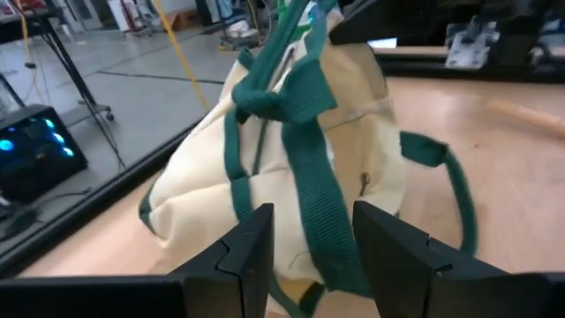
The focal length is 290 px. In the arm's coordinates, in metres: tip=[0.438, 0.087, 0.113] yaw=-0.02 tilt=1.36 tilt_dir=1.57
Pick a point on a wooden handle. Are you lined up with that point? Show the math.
Wooden handle: at (538, 118)
Going straight down, the gripper lands: below the picture
Gap right in the picture ≈ 0.264 m
Gap up in the picture ≈ 0.207 m
Picture right, in the arm's axes = (cos(yaw), sin(yaw)) = (cos(-0.02), sin(-0.02)) = (1.000, -0.020)
Picture up, in the arm's axes = (-sin(yaw), cos(yaw)) = (0.020, 1.000)
Move = gap right · picture right + gap up · picture up = 0.264 · (1.000, -0.020) + 0.207 · (0.020, 1.000) = (0.268, 0.202) m
Goal = tip + move = (0.438, 0.087) + (0.268, 0.202) = (0.706, 0.289) m
Length of the move = √(0.268² + 0.202²) = 0.336 m
Lined up (within 0.02 m)? 0.336 ≥ 0.02, so no
